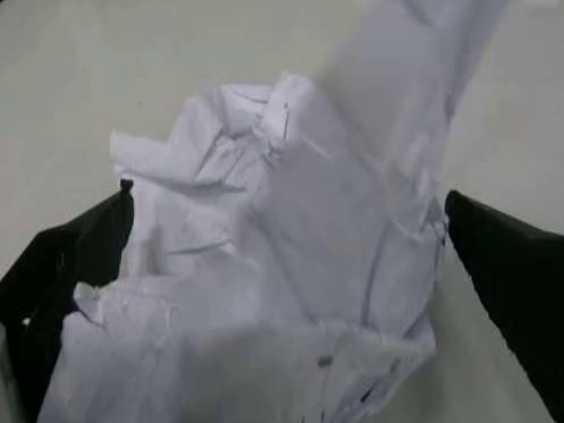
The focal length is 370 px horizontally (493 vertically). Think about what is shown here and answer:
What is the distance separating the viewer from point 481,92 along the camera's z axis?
0.180 m

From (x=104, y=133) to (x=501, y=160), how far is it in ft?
0.648

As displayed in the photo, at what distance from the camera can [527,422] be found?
0.365 ft

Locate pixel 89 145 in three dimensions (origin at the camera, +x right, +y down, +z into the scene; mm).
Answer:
(-109, -28, 198)

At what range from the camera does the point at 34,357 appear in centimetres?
6.8

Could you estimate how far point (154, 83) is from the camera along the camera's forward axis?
0.221m

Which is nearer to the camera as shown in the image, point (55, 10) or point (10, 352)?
point (10, 352)

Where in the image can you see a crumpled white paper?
(266, 261)

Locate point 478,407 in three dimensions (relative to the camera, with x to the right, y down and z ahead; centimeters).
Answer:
(5.8, 4.3, 11.5)

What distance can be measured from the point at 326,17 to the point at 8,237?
201 mm

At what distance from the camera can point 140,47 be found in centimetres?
24.6

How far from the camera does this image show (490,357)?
0.398 feet

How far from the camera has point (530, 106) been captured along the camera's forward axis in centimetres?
17.1

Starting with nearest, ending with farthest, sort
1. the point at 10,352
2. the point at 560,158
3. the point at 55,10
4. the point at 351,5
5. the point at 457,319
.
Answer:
the point at 10,352, the point at 457,319, the point at 560,158, the point at 351,5, the point at 55,10

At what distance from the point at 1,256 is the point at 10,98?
11.5 cm

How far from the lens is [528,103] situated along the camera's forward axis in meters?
0.173

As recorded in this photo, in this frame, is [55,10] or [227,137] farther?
[55,10]

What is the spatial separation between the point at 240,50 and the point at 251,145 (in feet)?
0.319
